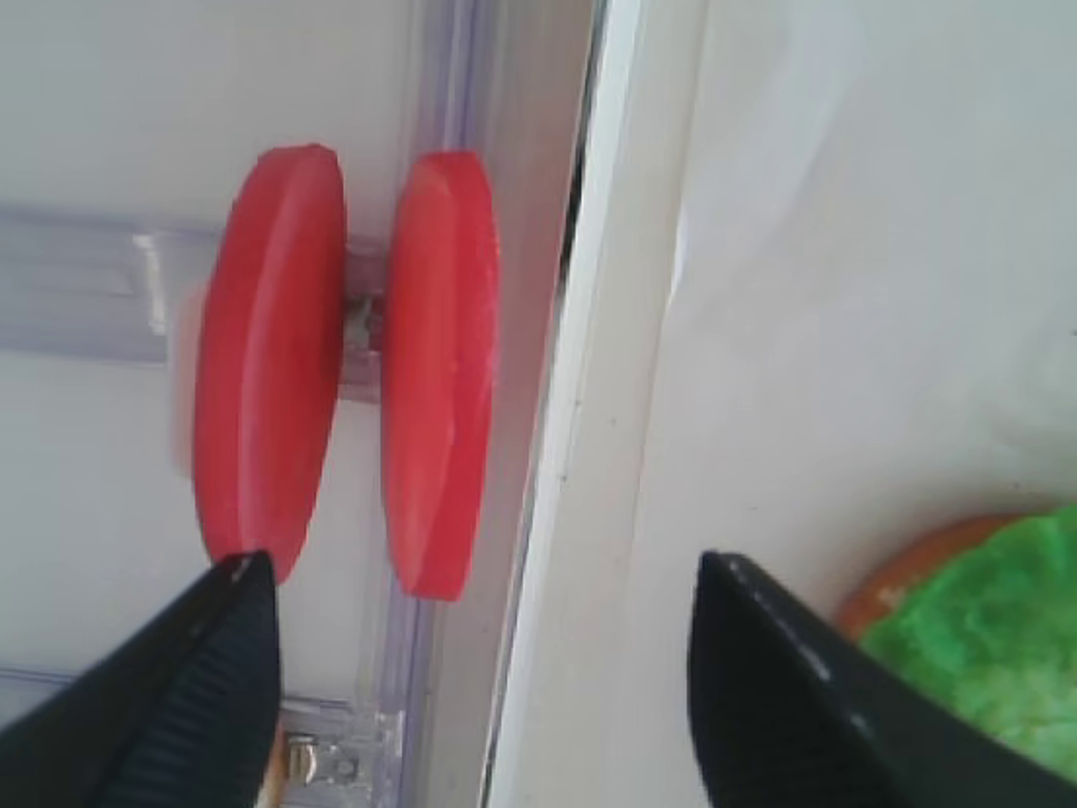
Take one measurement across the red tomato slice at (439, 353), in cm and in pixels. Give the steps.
True size ≈ 7.2 cm
Opposite edges: (427, 595), (450, 153)
Size in the image = √((450 − 427)² + (595 − 153)²) = 443 px
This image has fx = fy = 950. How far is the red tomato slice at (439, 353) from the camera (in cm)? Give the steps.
Distance = focal length × true size ÷ size in the image = 950 × 7.2 ÷ 443 = 15.4 cm
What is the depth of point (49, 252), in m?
0.22
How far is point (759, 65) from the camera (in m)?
0.20
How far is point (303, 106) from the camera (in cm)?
20.6
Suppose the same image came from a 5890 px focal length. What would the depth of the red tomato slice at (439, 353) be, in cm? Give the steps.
Distance = focal length × true size ÷ size in the image = 5890 × 7.2 ÷ 443 = 95.7 cm
